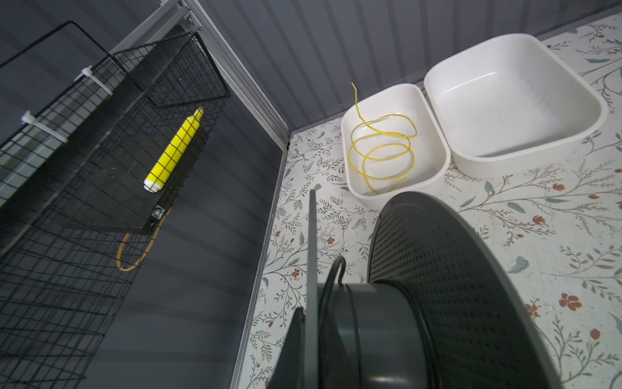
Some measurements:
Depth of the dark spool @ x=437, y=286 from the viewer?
10.3 centimetres from the camera.

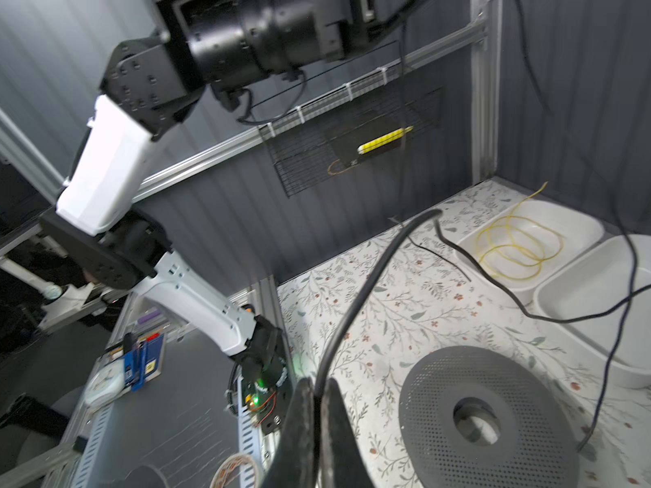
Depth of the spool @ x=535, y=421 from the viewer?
34.8 centimetres from the camera.

